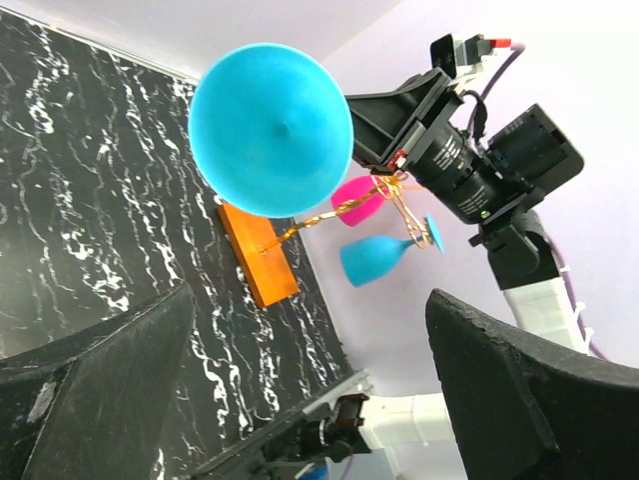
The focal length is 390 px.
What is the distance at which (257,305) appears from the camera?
736 mm

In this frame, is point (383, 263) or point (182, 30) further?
point (182, 30)

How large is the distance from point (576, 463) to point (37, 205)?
0.583m

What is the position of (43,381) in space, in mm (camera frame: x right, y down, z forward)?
(-47, 24, 67)

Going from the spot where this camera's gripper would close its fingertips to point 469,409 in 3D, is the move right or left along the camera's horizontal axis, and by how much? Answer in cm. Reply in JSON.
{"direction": "right", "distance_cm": 4.5}

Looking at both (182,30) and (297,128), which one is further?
(182,30)

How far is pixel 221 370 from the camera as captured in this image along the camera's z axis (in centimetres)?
61.1

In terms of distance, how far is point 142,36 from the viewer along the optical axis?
72.9cm

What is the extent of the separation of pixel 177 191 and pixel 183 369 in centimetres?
30.6

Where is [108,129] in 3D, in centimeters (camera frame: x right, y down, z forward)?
(-32.7, -18.2, 62.4)

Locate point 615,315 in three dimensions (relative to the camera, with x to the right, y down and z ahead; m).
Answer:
(0.519, 0.124, 0.661)

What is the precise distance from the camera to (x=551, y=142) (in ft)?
1.119

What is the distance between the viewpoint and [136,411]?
102mm

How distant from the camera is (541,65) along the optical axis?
70.7 cm

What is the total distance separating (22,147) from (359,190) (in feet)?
1.709

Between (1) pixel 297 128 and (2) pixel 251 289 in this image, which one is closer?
(1) pixel 297 128

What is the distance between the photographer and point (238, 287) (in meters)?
0.716

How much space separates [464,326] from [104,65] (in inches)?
30.15

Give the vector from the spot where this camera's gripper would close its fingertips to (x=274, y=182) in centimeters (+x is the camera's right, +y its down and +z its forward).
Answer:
(-2.0, -5.3, 7.1)

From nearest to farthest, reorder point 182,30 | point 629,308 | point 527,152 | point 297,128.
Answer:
point 297,128 < point 527,152 < point 629,308 < point 182,30

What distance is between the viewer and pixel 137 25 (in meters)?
0.705

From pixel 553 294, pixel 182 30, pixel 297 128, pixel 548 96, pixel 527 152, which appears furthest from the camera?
pixel 182 30

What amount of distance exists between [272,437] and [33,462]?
2.046 feet

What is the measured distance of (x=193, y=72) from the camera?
855 mm

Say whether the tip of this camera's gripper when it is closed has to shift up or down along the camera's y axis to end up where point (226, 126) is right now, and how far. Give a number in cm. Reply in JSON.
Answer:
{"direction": "up", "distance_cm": 8.1}

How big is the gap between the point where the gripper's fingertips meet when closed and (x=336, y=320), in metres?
0.798

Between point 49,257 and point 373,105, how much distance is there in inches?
16.67
